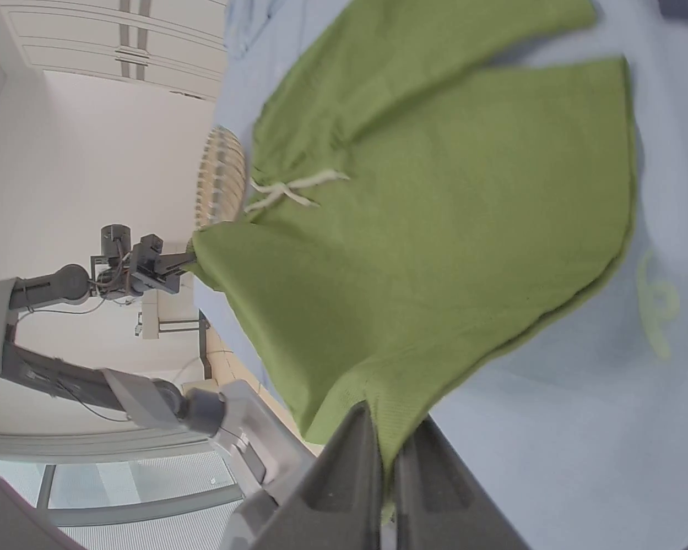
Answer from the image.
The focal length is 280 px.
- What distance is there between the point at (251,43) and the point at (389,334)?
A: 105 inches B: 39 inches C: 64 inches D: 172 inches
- B
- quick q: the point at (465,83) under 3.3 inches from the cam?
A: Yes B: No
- B
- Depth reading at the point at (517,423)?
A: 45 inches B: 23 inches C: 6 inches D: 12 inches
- C
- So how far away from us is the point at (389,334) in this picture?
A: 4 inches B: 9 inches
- B
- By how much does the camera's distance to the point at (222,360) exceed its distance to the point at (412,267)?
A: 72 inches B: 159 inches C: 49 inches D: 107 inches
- D
